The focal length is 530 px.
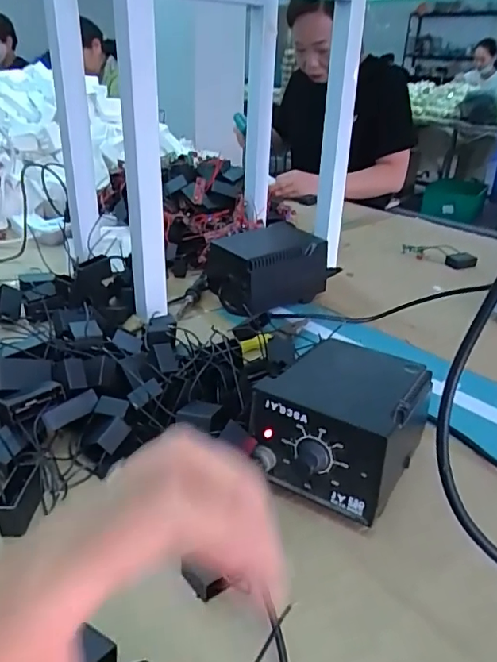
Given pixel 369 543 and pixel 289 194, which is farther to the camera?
pixel 289 194

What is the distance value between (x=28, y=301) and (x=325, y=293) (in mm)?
418

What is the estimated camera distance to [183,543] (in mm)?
154

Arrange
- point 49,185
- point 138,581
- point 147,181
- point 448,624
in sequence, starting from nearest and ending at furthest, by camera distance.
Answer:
point 138,581 → point 448,624 → point 147,181 → point 49,185

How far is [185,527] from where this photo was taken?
155 mm

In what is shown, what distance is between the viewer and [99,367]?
1.630ft

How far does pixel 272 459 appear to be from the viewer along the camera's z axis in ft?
1.398

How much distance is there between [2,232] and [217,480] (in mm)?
974

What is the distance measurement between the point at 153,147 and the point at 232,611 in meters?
0.846

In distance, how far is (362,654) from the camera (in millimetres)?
319

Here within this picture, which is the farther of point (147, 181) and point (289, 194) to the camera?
point (289, 194)

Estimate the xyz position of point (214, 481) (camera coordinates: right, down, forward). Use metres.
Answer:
(-0.011, 0.048, 0.170)

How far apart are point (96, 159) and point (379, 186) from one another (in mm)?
737

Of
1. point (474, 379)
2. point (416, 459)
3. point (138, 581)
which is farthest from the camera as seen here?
point (474, 379)

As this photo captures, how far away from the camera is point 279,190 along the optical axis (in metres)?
1.318

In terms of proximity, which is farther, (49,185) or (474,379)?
(49,185)

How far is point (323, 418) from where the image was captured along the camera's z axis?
0.387 metres

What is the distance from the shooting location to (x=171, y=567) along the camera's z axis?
15.4 cm

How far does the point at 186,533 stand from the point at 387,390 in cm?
29.5

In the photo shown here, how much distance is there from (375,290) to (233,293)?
264mm

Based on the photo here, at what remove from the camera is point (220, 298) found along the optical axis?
0.783 meters

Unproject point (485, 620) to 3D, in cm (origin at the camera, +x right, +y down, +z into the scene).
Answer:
(15.1, 18.4, 33.5)

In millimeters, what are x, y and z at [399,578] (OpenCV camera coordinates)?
(105, 172, 367)
